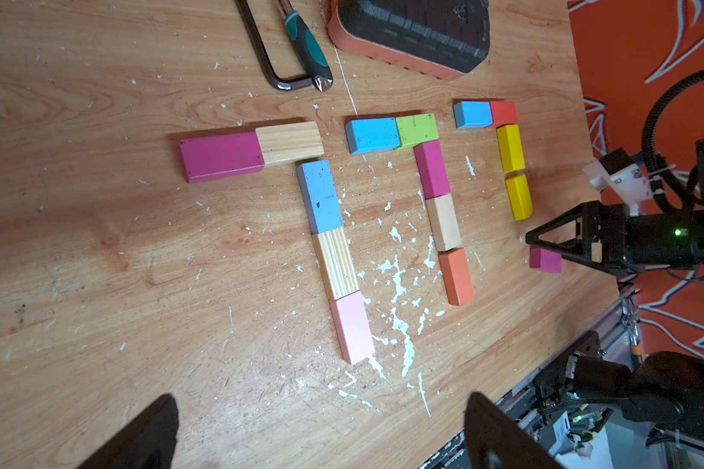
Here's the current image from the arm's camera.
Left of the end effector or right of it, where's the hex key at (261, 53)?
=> left
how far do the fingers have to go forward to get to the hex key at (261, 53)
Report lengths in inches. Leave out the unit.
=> 9.3
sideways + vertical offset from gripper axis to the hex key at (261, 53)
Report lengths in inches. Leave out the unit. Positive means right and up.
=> [-2.0, 4.6]
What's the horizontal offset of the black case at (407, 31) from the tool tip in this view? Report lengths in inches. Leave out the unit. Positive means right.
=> 3.3
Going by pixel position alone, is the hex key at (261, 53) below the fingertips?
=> no
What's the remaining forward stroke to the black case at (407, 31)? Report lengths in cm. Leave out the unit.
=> 27.0
